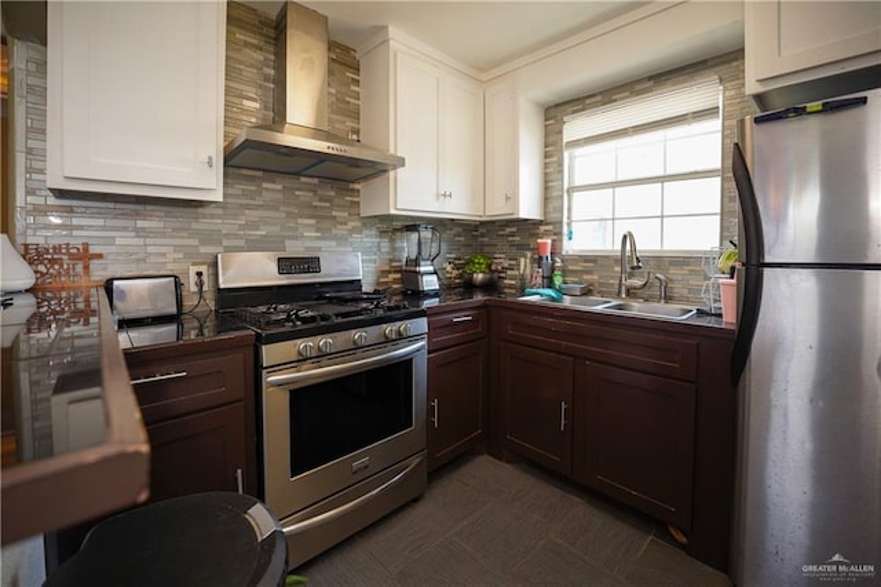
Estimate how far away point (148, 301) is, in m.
1.719
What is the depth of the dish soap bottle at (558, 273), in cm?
264.0
